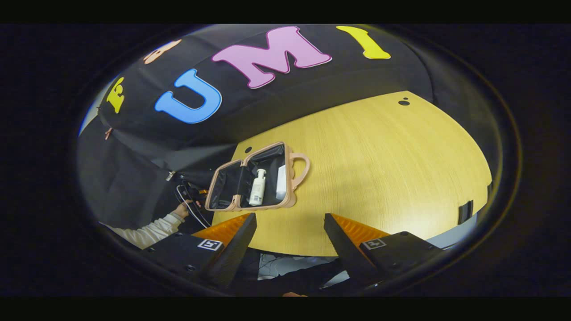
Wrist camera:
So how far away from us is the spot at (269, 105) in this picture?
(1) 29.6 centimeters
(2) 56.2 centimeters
(2)
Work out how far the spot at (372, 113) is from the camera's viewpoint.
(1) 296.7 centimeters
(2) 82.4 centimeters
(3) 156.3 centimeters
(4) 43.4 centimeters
(4)
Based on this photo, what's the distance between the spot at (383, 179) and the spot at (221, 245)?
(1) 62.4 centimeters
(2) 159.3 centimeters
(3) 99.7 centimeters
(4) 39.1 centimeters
(4)
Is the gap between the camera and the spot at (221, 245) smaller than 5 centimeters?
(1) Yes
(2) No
(2)
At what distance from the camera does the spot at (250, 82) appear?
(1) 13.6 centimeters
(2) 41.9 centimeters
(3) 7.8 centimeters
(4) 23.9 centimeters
(2)
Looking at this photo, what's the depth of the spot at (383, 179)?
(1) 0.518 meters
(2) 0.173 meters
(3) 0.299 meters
(3)
